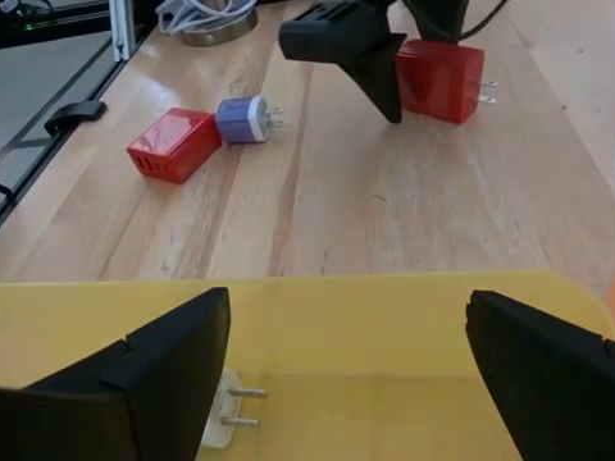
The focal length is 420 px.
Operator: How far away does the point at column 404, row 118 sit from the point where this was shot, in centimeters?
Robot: 31.4 centimeters
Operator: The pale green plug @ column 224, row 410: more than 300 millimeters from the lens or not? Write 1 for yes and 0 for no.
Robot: 0
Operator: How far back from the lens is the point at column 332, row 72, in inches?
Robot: 15.0 inches
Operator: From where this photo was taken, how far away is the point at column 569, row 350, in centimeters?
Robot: 7.0 centimeters
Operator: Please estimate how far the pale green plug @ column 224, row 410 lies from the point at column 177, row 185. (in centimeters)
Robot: 18.5 centimeters
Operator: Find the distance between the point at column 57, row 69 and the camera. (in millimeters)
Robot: 2722 millimeters
